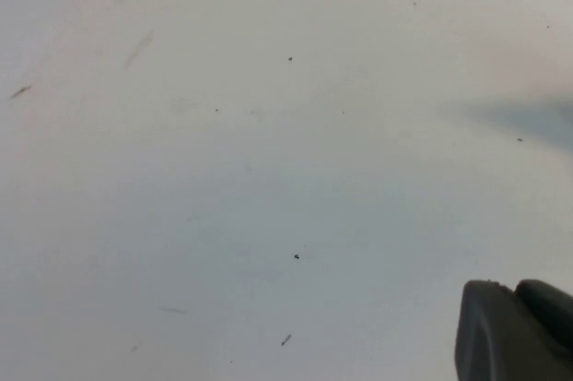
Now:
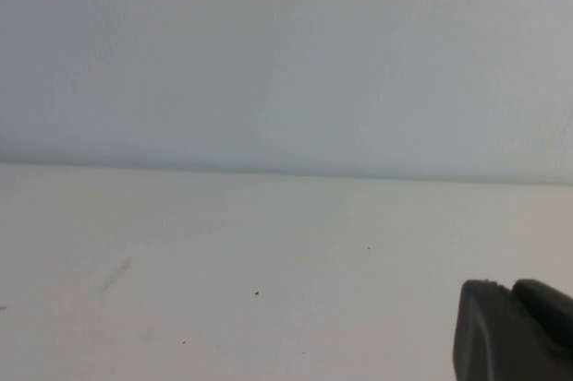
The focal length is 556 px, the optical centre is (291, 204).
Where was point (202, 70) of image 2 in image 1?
out of view
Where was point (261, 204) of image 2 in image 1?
out of view
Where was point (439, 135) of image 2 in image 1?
out of view
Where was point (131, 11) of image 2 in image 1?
out of view
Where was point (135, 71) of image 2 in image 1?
out of view
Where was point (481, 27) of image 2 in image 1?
out of view
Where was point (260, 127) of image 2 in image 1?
out of view
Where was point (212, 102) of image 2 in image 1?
out of view
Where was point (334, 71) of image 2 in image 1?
out of view
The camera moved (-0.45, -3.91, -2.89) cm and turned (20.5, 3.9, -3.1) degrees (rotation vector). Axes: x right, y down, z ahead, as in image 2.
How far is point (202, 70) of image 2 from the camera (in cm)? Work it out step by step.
Match in image 1: out of view, so can't triangulate
Depth by eye ≈ 64.9 cm
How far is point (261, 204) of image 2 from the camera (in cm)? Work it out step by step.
Match in image 1: out of view, so can't triangulate
Depth by eye ≈ 63.4 cm
